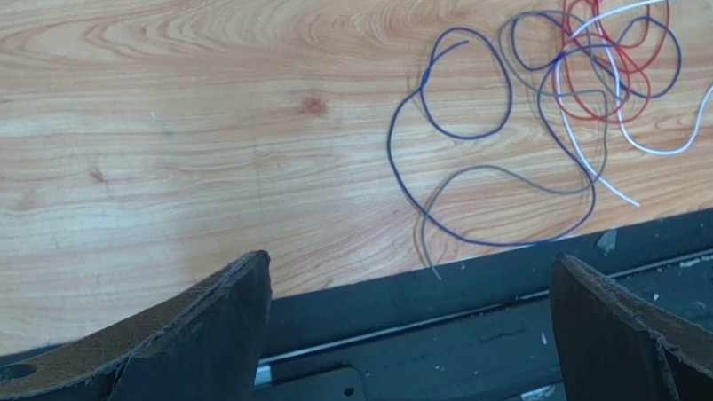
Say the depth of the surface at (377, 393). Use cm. Around 36.7 centimeters.
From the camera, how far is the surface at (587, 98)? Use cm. Around 42.7 centimeters.
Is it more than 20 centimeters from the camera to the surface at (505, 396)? Yes.
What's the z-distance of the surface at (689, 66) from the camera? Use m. Around 0.456 meters.
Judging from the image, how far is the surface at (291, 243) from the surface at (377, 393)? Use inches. Around 4.3 inches.
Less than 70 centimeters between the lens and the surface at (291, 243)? Yes.
